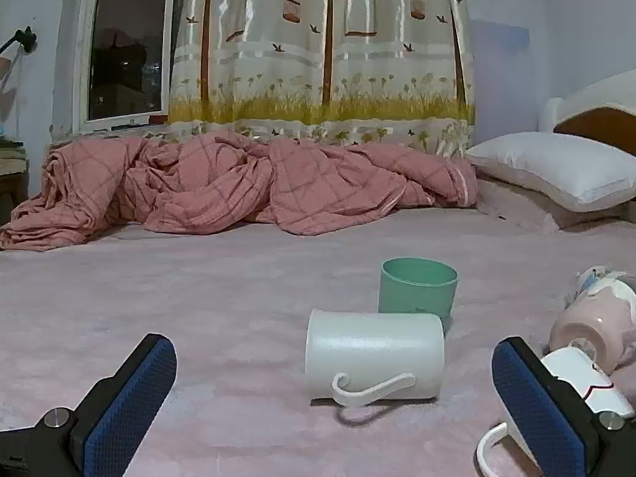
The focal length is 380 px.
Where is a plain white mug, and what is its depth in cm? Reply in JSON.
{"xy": [361, 360], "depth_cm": 28.0}
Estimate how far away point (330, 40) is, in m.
1.342
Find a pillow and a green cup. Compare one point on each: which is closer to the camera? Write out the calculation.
Pillow: at (585, 175), depth ~ 81.7 cm
Green cup: at (412, 285), depth ~ 38.6 cm
Comparison: 38.6 < 81.7
Closer: green cup
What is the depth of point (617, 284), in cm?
31.3
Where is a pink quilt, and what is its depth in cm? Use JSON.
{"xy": [215, 181], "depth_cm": 104.6}
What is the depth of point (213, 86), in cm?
130.3
